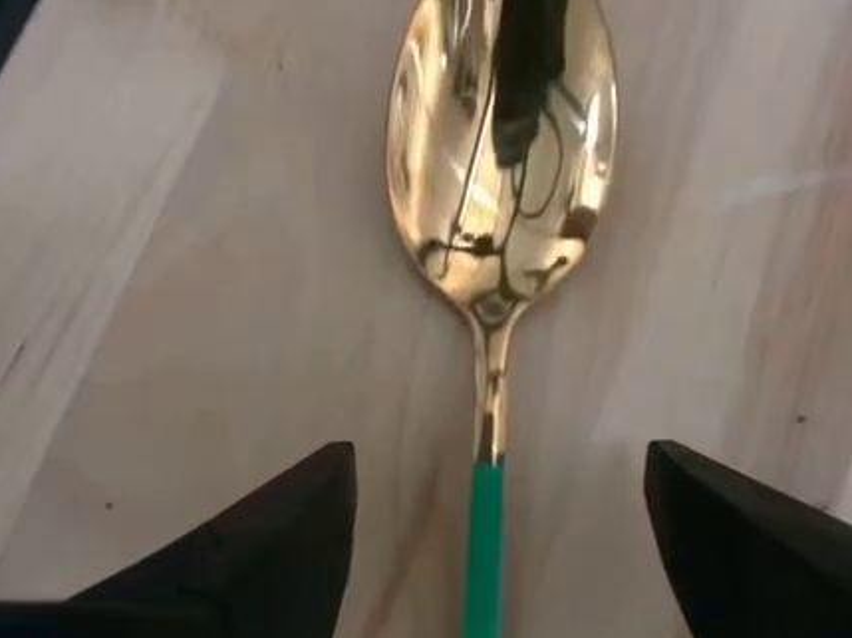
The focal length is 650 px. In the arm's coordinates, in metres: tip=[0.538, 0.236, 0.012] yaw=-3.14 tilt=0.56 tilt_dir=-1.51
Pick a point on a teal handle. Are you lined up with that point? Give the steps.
Teal handle: pixel (485, 563)
Where the gripper would land: (502, 463)
Offset right in the picture ≈ -0.003 m
Offset up in the picture ≈ -0.017 m
Picture right, in the arm's axes = (cos(yaw), sin(yaw)) = (cos(-3.14), sin(-3.14)) = (-1.000, -0.002)
Picture up, in the arm's axes = (-sin(yaw), cos(yaw)) = (0.002, -1.000)
Move = offset right × picture right + offset up × picture up = -0.003 × (-1.000, -0.002) + (-0.017) × (0.002, -1.000) = (0.003, 0.017) m
Target = tip + move = (0.538, 0.236) + (0.003, 0.017) = (0.541, 0.253) m
Distance to move = √(0.003² + 0.017²) = 0.017 m
Lined up (within 0.02 m)? 0.017 < 0.02, so yes
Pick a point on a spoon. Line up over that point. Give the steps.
Spoon: pixel (503, 90)
Where the gripper would land: (502, 463)
Offset right in the picture ≈ 0.000 m
Offset up in the picture ≈ 0.060 m
Picture right, in the arm's axes = (cos(yaw), sin(yaw)) = (cos(-3.14), sin(-3.14)) = (-1.000, -0.002)
Picture up, in the arm's axes = (-sin(yaw), cos(yaw)) = (0.002, -1.000)
Move = offset right × picture right + offset up × picture up = 0.000 × (-1.000, -0.002) + 0.060 × (0.002, -1.000) = (0.000, -0.060) m
Target = tip + move = (0.538, 0.236) + (0.000, -0.060) = (0.538, 0.176) m
Distance to move = √(0.000² + (-0.060)²) = 0.060 m
Lined up to begin with (within 0.02 m)? 0.060 ≥ 0.02, so no
